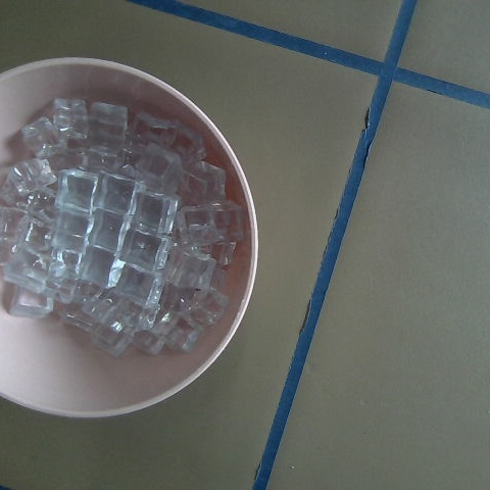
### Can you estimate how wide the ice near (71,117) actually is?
I'd say 2.1 cm.

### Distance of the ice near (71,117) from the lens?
Somewhere near 30.0 cm.

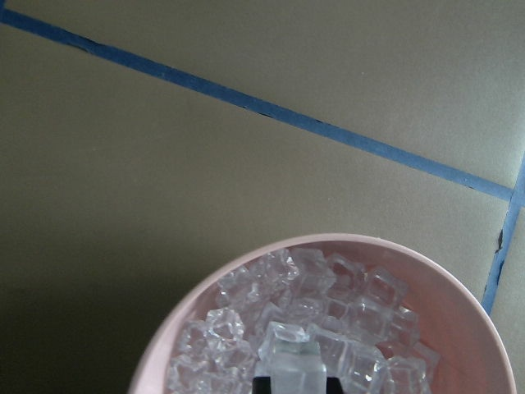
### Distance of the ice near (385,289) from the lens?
Somewhere near 23.7 cm.

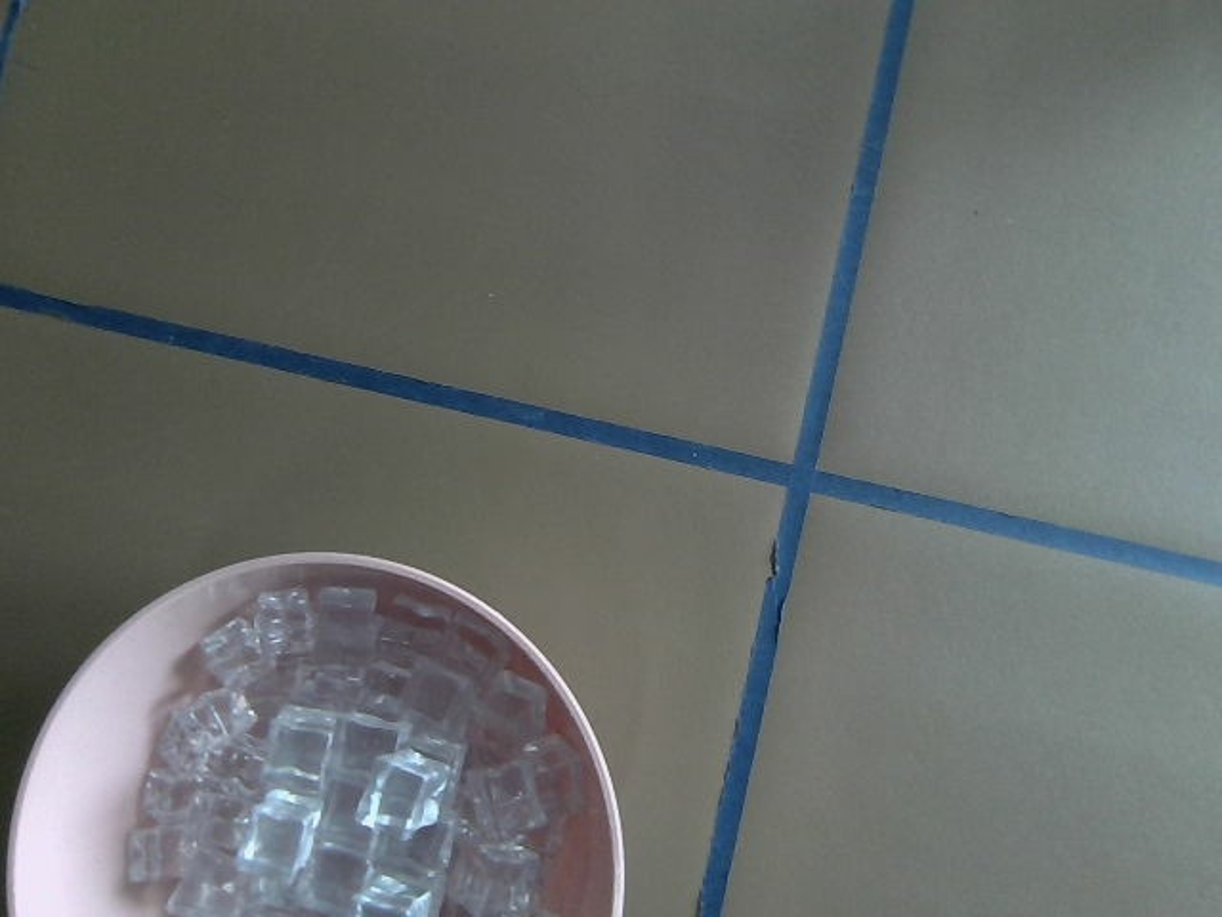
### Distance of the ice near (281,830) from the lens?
Somewhere near 32.7 cm.

